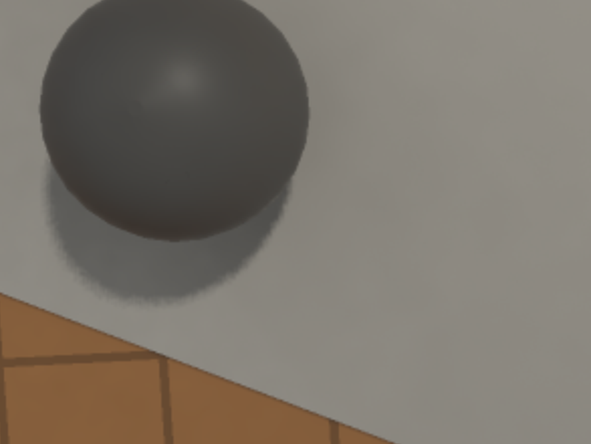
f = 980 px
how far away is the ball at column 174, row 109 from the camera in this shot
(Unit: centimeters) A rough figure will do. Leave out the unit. 23
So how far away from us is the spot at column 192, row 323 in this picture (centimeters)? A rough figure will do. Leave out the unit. 30
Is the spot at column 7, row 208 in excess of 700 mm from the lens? No.
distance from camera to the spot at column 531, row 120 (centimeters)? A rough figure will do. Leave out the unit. 28
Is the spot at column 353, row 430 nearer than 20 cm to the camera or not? No.
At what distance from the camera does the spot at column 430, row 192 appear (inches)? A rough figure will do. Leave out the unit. 11
